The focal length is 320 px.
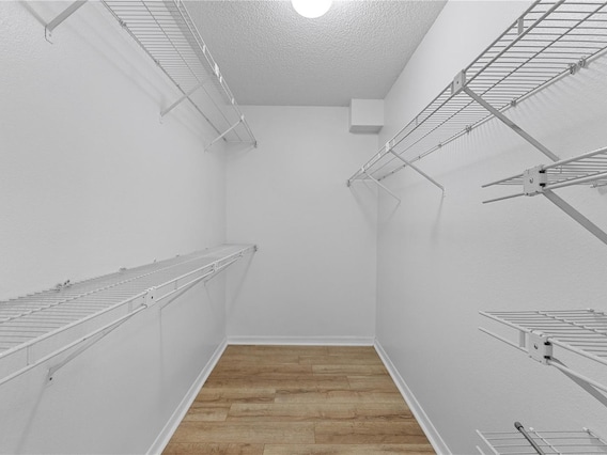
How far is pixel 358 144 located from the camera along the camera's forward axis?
3.11 meters

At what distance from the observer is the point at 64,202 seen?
102cm

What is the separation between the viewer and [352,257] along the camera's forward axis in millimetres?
3132

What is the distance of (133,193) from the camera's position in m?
1.42

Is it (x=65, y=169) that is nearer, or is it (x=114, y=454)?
(x=65, y=169)

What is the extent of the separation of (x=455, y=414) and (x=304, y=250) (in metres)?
1.89

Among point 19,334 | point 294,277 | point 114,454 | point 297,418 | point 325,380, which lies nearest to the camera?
point 19,334

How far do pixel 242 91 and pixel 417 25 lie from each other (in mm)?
1519

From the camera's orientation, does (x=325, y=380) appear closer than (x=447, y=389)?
No

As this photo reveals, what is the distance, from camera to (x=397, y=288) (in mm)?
2487

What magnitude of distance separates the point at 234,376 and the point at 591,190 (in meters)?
2.46

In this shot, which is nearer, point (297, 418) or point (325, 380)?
point (297, 418)

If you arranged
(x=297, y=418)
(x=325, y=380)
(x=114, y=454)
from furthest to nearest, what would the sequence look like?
(x=325, y=380) > (x=297, y=418) > (x=114, y=454)

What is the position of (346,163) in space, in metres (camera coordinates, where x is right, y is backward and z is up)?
(0.42, -3.12, 0.62)

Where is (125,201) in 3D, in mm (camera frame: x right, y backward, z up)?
(-756, -1364, 111)

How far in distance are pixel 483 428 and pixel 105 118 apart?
1.95m

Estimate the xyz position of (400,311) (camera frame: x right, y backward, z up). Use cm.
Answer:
(73, -240, -63)

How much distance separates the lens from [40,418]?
0.91 meters

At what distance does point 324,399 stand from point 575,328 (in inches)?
70.7

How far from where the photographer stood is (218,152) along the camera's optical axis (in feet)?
9.33

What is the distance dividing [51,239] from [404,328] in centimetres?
211

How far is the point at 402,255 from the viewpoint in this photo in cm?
236

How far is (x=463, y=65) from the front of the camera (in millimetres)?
1450
